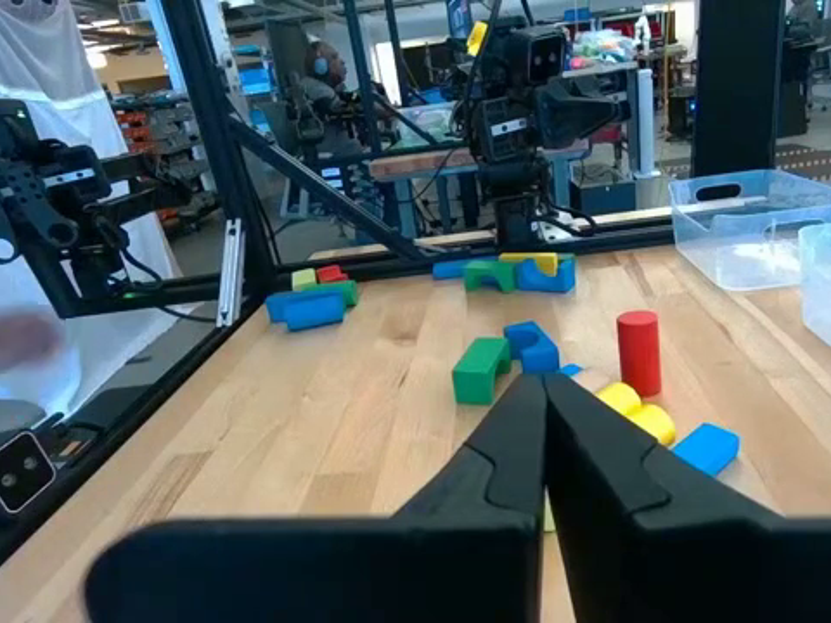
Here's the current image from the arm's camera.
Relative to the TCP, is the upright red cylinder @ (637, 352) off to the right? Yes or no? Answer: yes
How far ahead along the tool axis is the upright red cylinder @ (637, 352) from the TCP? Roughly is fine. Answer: approximately 27 cm
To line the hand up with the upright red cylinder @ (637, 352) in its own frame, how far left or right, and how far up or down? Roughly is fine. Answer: right by 10 cm, down by 11 cm
